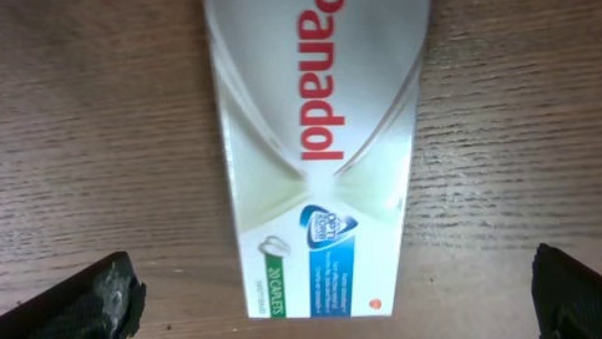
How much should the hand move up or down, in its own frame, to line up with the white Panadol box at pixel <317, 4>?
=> Up by 6 cm.
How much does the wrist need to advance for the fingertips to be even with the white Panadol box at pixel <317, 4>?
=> Roughly 2 cm.
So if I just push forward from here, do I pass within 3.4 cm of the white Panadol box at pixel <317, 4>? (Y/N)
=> N.
